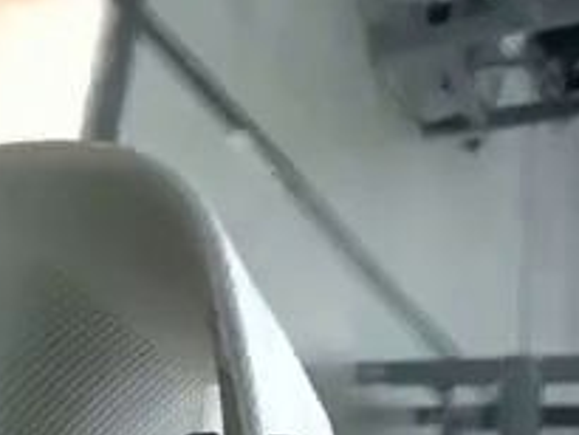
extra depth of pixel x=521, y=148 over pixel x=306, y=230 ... 2.31 meters
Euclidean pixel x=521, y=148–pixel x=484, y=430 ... 2.38 meters
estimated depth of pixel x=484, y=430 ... 2.91 meters
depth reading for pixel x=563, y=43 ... 3.46 meters
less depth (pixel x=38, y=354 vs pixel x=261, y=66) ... Pixel x=38, y=354
